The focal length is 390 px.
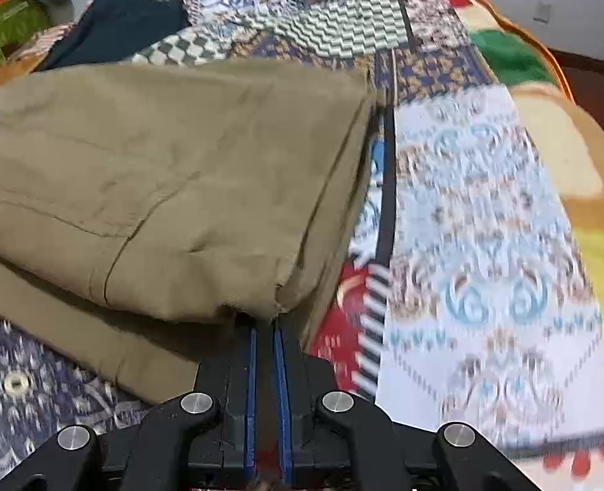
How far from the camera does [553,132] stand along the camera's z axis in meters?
0.225

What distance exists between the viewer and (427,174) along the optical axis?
0.242 metres

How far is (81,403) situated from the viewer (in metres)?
0.115

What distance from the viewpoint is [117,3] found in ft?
1.726

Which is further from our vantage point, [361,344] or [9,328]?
[361,344]

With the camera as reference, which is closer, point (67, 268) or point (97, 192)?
point (67, 268)

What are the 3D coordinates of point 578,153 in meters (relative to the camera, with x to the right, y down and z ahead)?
(0.189, -0.059, 0.210)

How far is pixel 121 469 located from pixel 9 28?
6.000 ft

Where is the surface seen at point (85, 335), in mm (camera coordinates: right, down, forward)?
(-79, 34, 126)

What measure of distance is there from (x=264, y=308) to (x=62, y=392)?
0.268 feet

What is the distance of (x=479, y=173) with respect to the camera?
22.2 cm

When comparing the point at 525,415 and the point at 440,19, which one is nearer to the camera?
the point at 525,415

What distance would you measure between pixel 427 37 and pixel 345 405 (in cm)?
44.9

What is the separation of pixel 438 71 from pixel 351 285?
0.868 ft

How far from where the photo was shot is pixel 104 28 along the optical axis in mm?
504

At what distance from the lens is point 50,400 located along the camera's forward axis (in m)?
0.111

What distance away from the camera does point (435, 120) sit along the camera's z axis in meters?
0.273

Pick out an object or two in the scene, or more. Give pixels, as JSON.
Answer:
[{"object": "pants", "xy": [143, 186]}]
